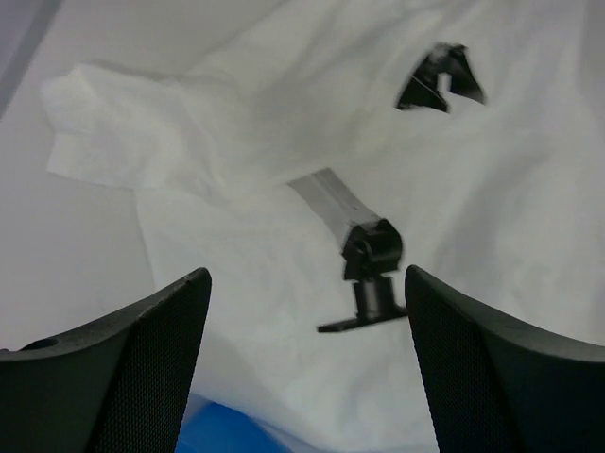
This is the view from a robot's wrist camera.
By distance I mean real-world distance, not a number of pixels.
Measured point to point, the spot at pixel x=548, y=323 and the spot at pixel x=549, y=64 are twenty-three centimetres apart.
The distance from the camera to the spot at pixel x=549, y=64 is thirty-two centimetres.
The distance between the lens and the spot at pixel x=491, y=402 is eight centimetres.
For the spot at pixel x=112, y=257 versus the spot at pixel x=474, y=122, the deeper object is the spot at pixel x=112, y=257.
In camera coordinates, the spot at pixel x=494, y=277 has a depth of thirty-four centimetres.
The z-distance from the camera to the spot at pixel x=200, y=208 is thirty-seven centimetres.
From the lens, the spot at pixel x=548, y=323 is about thirty-four centimetres away.
